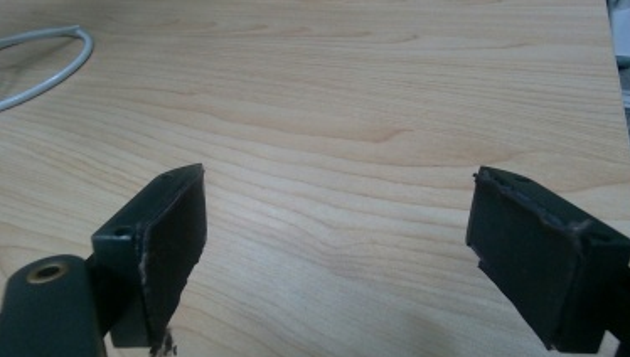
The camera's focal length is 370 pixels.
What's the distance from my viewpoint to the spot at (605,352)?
92 mm
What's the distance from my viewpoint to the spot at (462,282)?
127 mm
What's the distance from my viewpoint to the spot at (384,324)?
120 mm
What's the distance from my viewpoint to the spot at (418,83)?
209 mm
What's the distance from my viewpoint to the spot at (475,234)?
94 mm
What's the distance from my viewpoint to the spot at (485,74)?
207 mm
